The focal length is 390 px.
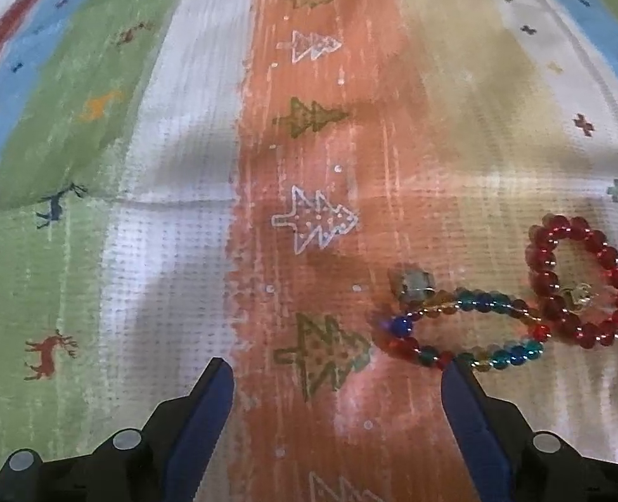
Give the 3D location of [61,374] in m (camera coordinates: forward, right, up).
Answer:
(0.151, -0.118, -0.057)

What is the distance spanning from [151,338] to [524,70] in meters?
0.290

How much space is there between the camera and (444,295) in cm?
17.0

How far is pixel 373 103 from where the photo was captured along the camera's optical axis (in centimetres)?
21.5

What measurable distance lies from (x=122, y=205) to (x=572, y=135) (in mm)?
272

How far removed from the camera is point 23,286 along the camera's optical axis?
0.168 metres

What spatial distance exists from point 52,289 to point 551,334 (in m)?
0.251

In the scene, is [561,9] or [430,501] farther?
[561,9]

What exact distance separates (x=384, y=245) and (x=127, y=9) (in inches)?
11.76

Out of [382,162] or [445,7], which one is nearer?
[382,162]

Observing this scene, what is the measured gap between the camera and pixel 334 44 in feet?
0.776

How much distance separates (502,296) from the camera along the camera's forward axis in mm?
167

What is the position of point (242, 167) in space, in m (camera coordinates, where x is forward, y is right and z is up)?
(0.196, -0.035, 0.043)

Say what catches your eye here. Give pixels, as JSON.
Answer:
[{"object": "silver ring", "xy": [414, 285]}, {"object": "red bead bracelet", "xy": [580, 285]}, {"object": "multicoloured bead bracelet", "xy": [463, 336]}]

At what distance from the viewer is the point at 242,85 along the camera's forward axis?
221 mm

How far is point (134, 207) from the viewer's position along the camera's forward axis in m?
0.184

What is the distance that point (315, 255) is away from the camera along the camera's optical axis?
0.585ft

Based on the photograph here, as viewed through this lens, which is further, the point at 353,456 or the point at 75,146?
the point at 75,146
